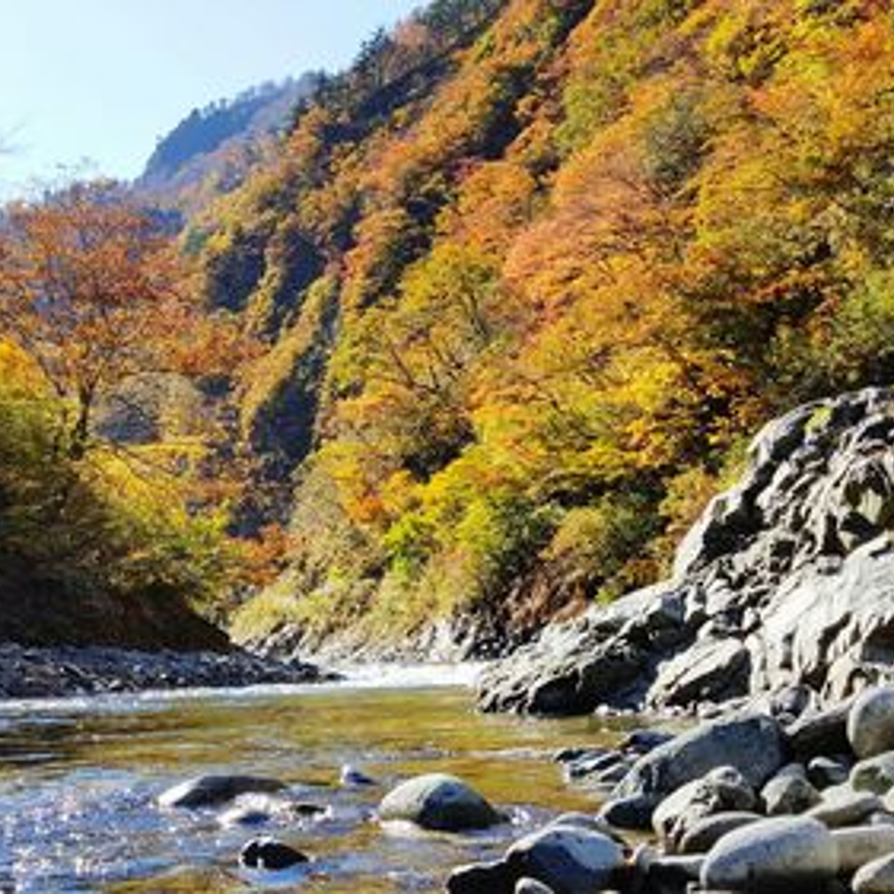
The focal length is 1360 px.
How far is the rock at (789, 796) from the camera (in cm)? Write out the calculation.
Endpoints: (761, 794), (819, 794)
Actual size ≈ 27.9 cm
Size in pixels = 819 − 761 = 58 px
Depth = focal length × actual size / size in pixels = 1360 × 27.9 / 58 = 654.2 cm
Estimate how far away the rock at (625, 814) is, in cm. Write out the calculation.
Endpoints: (598, 811), (654, 811)
Actual size ≈ 28.7 cm
Size in pixels = 654 − 598 = 56 px
Depth = focal length × actual size / size in pixels = 1360 × 28.7 / 56 = 697.0 cm
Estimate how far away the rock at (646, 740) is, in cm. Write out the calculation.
Endpoints: (620, 750), (670, 733)
Actual size ≈ 36.7 cm
Size in pixels = √((670 − 620)² + (750 − 733)²) = 53 px
Depth = focal length × actual size / size in pixels = 1360 × 36.7 / 53 = 941.7 cm
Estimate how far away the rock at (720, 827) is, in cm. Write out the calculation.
Endpoints: (676, 853), (745, 811)
Actual size ≈ 35.5 cm
Size in pixels = √((745 − 676)² + (853 − 811)²) = 81 px
Depth = focal length × actual size / size in pixels = 1360 × 35.5 / 81 = 596.0 cm
